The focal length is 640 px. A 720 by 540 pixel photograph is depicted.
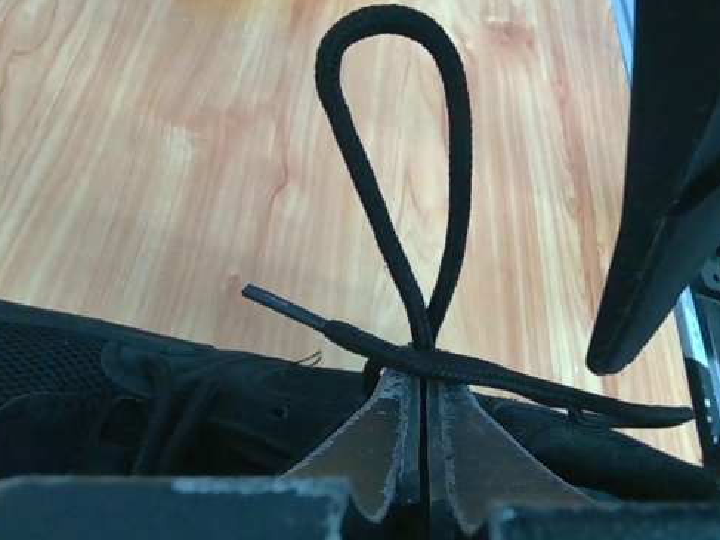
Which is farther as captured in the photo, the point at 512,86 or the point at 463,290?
the point at 512,86

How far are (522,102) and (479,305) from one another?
164 mm

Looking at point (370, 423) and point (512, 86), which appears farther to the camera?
point (512, 86)

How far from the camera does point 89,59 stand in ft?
0.91

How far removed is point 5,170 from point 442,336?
181 mm

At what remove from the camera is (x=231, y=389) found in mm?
152

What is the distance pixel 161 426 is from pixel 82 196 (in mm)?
138

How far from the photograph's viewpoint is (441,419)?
0.10 meters

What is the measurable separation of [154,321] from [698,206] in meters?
0.19

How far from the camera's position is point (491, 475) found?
0.08 metres

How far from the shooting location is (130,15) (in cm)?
29.9

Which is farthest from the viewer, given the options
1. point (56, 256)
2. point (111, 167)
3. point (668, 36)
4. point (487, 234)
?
point (487, 234)

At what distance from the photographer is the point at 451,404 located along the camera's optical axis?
106mm

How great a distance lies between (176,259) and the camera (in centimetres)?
25.2

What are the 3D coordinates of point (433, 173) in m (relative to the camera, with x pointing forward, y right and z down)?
(0.337, 0.040, -0.051)

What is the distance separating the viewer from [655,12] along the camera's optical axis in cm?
8.3

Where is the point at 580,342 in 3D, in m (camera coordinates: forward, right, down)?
(0.326, 0.116, 0.038)

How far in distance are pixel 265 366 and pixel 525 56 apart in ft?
1.13

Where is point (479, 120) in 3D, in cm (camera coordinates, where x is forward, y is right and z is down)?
(37.5, 7.1, -8.8)

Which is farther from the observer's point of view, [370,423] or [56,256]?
[56,256]

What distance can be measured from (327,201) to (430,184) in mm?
64

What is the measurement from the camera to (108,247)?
0.24 meters

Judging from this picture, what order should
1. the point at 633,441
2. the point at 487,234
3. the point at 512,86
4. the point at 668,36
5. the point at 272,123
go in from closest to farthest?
the point at 668,36, the point at 633,441, the point at 272,123, the point at 487,234, the point at 512,86
